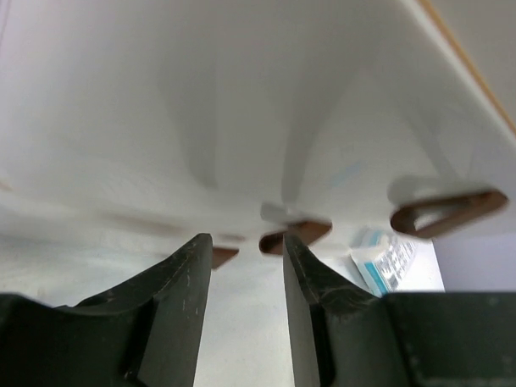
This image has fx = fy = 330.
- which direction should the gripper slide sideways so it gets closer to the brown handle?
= right
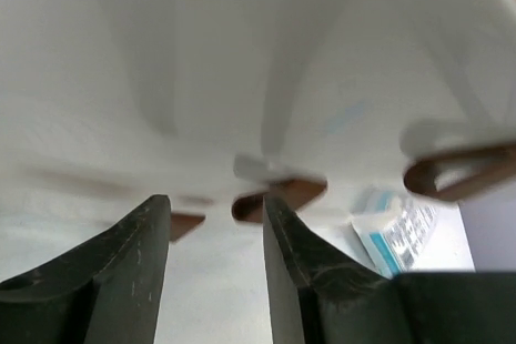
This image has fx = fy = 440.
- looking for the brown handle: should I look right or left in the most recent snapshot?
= right
